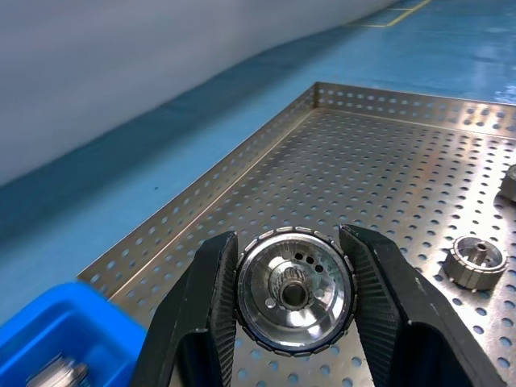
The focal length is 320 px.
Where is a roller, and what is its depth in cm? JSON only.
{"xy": [294, 288], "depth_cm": 8.4}
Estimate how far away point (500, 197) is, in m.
0.300
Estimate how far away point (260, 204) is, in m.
0.326
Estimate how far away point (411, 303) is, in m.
0.062
